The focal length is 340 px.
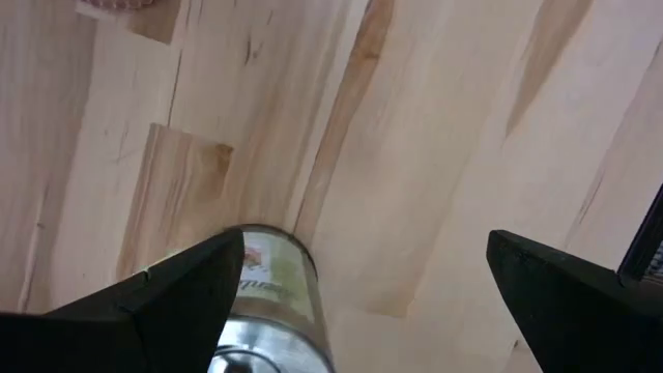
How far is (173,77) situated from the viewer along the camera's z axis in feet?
0.551

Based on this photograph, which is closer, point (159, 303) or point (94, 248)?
point (159, 303)

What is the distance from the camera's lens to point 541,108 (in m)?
0.200

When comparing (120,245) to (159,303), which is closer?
(159,303)

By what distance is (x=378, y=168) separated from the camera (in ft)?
0.637

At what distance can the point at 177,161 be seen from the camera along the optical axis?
177mm

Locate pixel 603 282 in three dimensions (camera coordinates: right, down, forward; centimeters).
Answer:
(5.6, 1.9, 6.8)

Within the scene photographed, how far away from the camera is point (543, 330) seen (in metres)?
0.079

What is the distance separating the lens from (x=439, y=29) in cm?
18.1

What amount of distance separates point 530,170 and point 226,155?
0.601 ft

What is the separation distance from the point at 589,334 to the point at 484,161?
0.149m

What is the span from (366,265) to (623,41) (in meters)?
0.203

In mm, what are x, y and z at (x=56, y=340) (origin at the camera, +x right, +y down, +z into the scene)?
(-36, 20, 43)

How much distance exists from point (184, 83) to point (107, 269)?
0.112 m

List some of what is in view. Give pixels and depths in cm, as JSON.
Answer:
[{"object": "silvery metal holder", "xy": [271, 300], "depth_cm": 13.1}]

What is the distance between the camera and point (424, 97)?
0.188m

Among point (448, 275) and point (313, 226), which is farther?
point (448, 275)

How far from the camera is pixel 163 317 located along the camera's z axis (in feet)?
0.214
